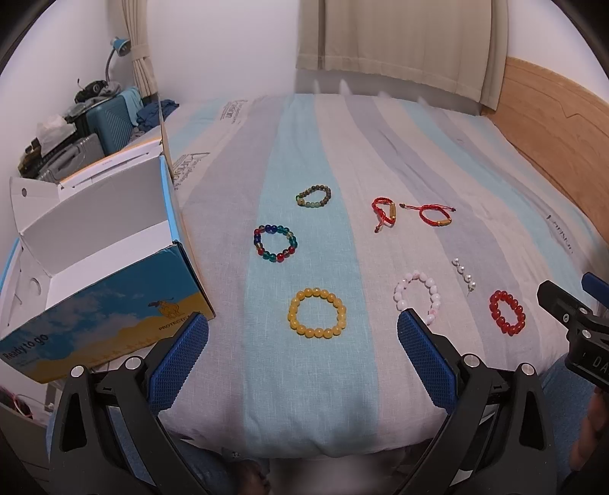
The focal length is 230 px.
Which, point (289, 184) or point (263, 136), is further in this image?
point (263, 136)

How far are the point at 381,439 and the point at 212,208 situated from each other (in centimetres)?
40.8

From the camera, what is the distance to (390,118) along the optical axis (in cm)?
83.5

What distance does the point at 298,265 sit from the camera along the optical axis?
30.1 centimetres

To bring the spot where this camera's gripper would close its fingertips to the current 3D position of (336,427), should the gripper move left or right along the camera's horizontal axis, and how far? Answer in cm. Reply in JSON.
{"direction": "right", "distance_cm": 3.1}

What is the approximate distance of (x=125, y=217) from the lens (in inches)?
12.23

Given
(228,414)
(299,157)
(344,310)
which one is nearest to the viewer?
(228,414)

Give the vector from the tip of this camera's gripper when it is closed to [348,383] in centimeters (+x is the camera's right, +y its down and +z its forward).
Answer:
(4.5, 9.5, 6.9)

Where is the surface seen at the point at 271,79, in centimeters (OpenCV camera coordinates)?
(-16.5, -91.0, 99.7)

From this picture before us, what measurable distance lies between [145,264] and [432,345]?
0.193 meters

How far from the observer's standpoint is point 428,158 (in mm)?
581

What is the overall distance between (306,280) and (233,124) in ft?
2.571

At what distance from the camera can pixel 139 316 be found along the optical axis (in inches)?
7.07

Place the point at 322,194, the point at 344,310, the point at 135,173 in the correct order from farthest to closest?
1. the point at 322,194
2. the point at 135,173
3. the point at 344,310

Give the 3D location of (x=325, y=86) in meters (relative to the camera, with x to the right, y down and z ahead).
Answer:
(0.120, -0.887, 1.041)

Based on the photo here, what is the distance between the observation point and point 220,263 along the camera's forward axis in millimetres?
298

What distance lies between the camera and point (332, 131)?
0.692 meters

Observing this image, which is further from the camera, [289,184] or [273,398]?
[289,184]

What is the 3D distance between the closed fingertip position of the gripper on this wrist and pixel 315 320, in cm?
12.6

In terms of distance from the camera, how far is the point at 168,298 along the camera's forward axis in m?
0.189

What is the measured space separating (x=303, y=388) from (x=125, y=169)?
1.252ft

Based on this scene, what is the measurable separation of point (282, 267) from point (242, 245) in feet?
0.230

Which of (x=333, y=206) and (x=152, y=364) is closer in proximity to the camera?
(x=152, y=364)

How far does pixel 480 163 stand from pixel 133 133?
153.6cm

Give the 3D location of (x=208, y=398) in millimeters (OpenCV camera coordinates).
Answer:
(-94, 147, 185)

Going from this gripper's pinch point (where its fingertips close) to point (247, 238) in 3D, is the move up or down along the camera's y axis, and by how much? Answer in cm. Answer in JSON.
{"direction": "up", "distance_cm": 5.2}

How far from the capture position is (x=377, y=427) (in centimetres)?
16.6
